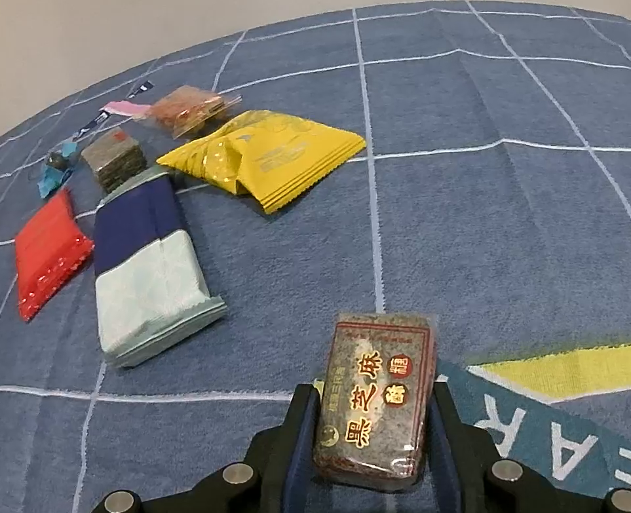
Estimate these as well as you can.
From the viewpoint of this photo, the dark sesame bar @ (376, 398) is 10.5 cm away.
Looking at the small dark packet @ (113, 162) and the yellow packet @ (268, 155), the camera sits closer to the yellow packet.
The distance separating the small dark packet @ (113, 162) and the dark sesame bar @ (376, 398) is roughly 21.7 cm.
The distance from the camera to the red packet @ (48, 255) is 20.2 cm.
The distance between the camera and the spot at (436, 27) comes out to 31.8 cm.
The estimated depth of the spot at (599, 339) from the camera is 11.6 cm.
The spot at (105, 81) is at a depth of 45.4 cm.
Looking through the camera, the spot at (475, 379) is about 12.1 cm away.
